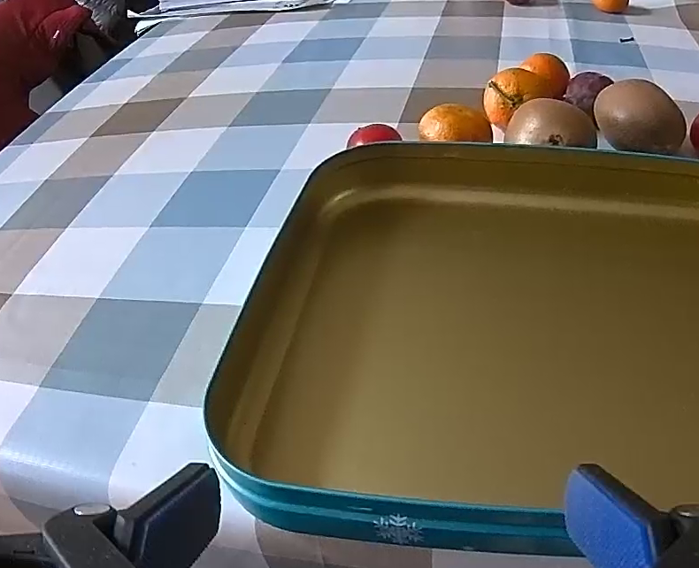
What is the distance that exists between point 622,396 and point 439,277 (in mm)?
104

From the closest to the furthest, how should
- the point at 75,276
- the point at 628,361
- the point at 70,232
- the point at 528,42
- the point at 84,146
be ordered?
the point at 628,361
the point at 75,276
the point at 70,232
the point at 84,146
the point at 528,42

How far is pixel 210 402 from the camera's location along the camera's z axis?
0.224 metres

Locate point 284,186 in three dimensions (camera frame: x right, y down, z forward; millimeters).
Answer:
(-39, -59, 395)

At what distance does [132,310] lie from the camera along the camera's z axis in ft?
1.054

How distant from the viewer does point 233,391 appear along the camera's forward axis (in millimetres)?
243

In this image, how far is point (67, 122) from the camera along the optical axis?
0.546 metres

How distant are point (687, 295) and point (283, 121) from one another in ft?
0.999

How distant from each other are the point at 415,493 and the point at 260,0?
69.3 cm

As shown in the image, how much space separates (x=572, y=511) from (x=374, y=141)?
0.936 feet

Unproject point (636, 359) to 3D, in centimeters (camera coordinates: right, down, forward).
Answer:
(11.9, 3.1, 25.4)

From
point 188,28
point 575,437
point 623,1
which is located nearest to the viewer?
point 575,437

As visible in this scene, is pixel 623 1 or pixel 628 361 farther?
pixel 623 1

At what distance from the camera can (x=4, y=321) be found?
0.330 metres

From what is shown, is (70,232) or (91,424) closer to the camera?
(91,424)

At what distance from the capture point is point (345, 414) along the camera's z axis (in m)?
0.253

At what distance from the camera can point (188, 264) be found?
0.345 m

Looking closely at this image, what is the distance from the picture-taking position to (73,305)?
332 millimetres

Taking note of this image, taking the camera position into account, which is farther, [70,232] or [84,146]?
[84,146]

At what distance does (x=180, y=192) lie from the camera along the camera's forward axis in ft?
1.336

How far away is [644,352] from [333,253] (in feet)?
0.515

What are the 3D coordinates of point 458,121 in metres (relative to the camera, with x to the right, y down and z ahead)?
(0.061, -0.093, 0.365)

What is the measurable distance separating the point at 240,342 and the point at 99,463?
78mm
